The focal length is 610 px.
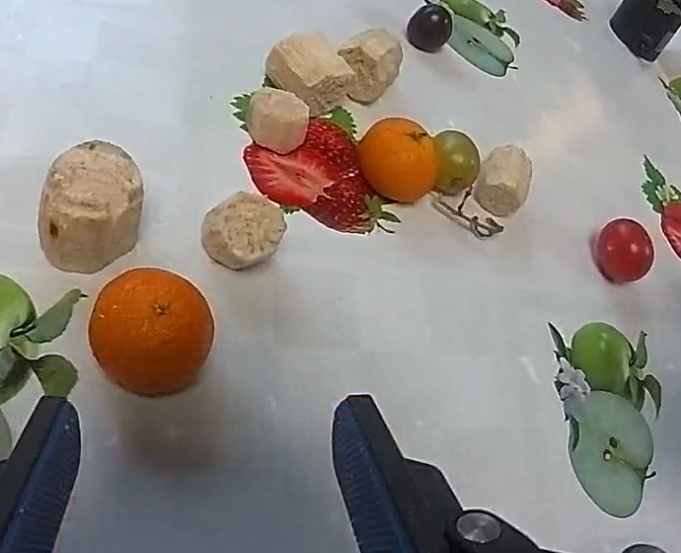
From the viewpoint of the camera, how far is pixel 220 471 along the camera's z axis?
0.569 ft

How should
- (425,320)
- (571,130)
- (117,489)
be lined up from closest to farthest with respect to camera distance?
(117,489) < (425,320) < (571,130)

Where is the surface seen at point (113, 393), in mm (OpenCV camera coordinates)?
(-67, 36, 171)

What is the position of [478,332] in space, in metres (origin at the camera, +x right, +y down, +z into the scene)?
(0.056, 0.022, 0.241)

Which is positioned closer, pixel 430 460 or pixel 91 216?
pixel 91 216

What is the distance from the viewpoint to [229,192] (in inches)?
8.94

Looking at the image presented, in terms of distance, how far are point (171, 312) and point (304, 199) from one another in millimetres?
94

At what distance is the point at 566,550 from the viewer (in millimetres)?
208

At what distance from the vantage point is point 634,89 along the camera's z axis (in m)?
0.443

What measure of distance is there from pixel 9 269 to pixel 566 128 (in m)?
0.320

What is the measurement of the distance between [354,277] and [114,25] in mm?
160

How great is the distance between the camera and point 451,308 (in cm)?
24.1

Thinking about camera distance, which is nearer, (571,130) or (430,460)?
(430,460)

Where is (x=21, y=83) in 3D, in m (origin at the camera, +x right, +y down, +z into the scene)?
(-0.127, -0.080, 0.214)

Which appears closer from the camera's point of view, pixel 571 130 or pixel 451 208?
pixel 451 208

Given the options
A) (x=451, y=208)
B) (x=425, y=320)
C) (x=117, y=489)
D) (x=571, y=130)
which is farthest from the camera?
(x=571, y=130)

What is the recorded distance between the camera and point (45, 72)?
0.222 metres

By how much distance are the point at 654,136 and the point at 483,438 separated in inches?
12.41

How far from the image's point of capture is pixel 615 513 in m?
0.226

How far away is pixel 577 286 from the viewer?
0.282m

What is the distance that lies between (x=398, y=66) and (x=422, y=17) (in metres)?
0.055

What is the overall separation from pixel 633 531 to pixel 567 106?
0.260 meters

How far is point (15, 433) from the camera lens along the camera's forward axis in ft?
0.500
